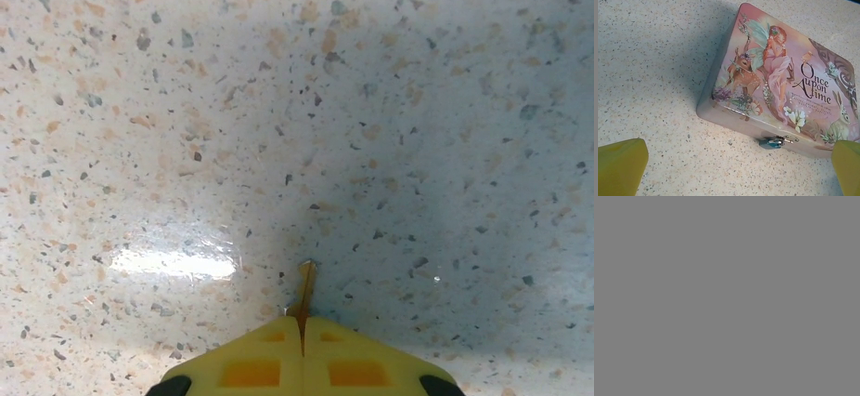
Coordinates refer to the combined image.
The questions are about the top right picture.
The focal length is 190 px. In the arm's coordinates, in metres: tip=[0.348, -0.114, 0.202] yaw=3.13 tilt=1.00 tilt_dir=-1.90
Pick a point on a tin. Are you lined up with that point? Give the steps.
Tin: pixel (775, 75)
Going straight down, the gripper lands at: (676, 161)
Error right in the picture ≈ 0.104 m
Error up in the picture ≈ 0.110 m
Picture right, in the arm's axes = (cos(yaw), sin(yaw)) = (cos(3.13), sin(3.13)) = (-1.000, 0.012)
Picture up, in the arm's axes = (-sin(yaw), cos(yaw)) = (-0.012, -1.000)
Move = error right × picture right + error up × picture up = 0.104 × (-1.000, 0.012) + 0.110 × (-0.012, -1.000) = (-0.105, -0.109) m
Goal = tip + move = (0.348, -0.114) + (-0.105, -0.109) = (0.243, -0.223) m
Distance to move = √((-0.105)² + (-0.109)²) = 0.151 m
Lined up (within 0.02 m)? 0.151 ≥ 0.02, so no
